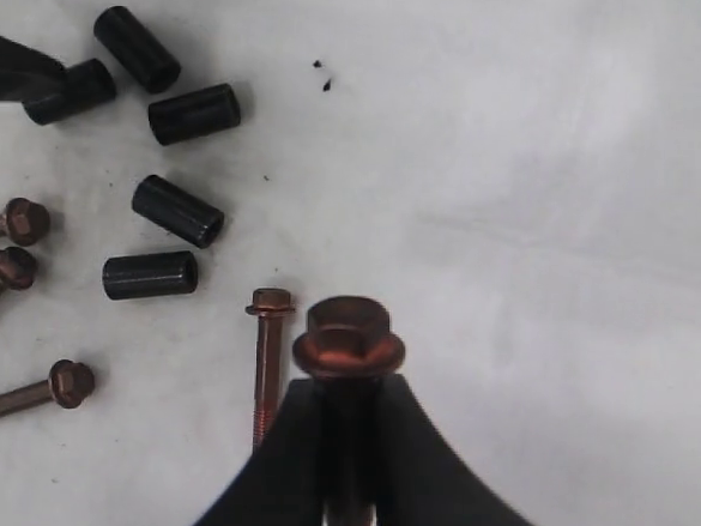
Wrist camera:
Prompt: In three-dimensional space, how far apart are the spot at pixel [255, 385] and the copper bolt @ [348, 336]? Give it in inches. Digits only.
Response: 5.8

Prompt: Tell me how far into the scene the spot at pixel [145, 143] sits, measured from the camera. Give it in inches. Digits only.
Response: 9.2

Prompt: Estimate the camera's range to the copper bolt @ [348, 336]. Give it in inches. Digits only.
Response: 3.7

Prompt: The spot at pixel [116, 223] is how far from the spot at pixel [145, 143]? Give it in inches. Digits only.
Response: 1.4

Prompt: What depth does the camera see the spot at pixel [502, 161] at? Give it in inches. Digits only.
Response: 8.9

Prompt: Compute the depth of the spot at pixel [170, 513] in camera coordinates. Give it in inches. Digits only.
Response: 9.4

